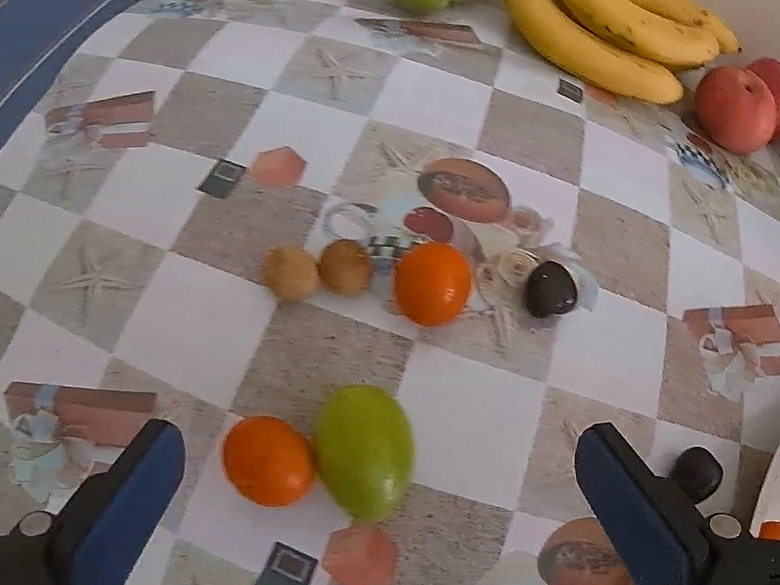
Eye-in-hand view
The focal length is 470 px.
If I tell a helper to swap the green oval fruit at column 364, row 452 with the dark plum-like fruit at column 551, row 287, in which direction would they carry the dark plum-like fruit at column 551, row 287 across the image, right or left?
left
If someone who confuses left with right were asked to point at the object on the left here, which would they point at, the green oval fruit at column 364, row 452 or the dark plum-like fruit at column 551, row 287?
the dark plum-like fruit
